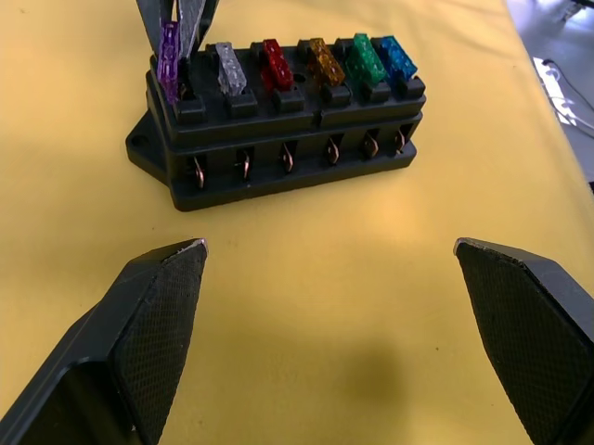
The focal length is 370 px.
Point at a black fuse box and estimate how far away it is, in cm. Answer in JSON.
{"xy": [219, 148], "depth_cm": 11.3}
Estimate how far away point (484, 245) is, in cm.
9.2
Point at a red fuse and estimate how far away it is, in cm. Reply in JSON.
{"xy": [277, 76], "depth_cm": 11.8}
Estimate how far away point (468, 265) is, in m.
0.096
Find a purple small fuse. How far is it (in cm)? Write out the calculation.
Location: (170, 30)
Edge pixels: (166, 98), (169, 21)
Size in the image = √((169 − 166)² + (98 − 21)²) = 77 px
Physical size ≈ 2.3 cm
Depth = focal length × physical size / size in the image = 370 × 2.3 / 77 = 11.1 cm
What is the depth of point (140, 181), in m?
0.124
